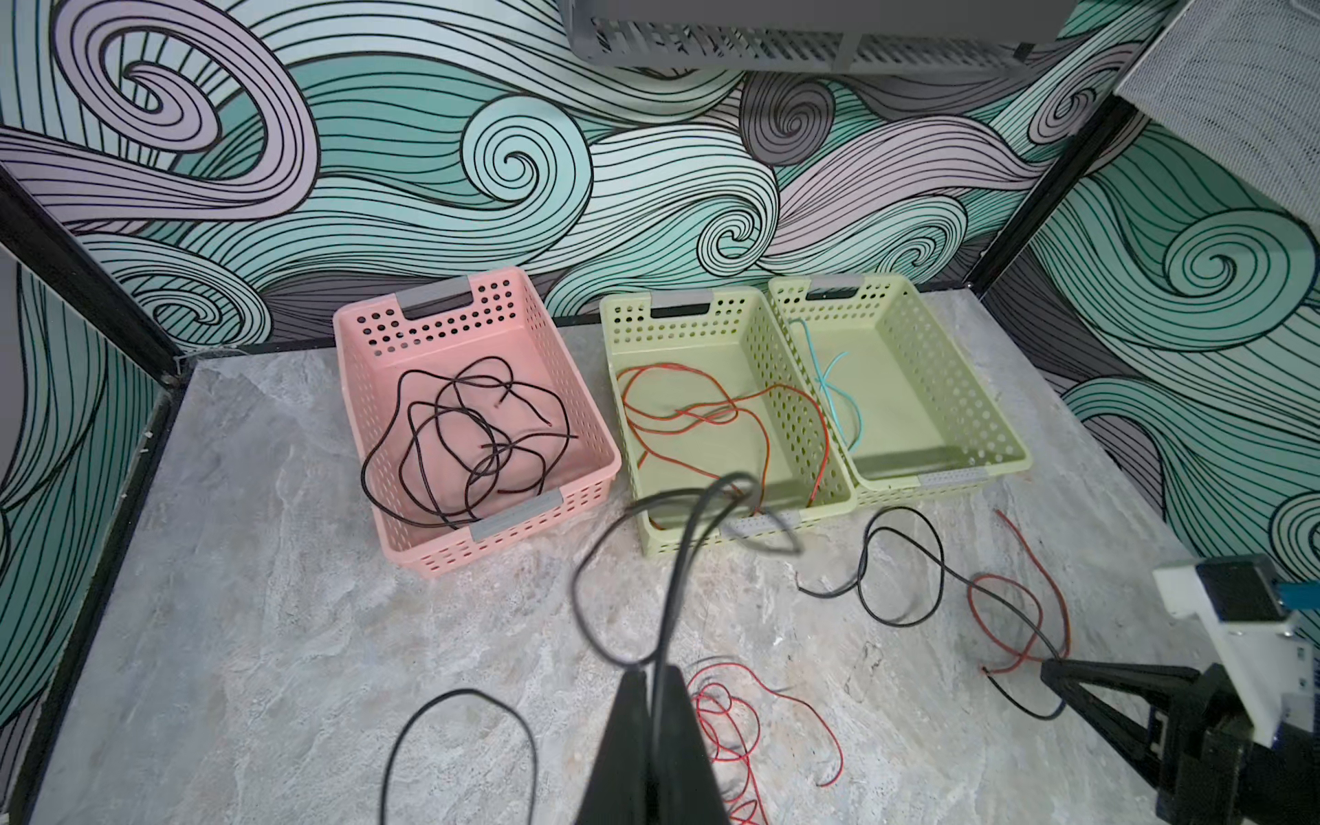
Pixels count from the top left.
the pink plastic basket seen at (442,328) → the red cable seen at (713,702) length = 19.2 inches.
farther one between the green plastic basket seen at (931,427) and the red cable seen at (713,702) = The green plastic basket.
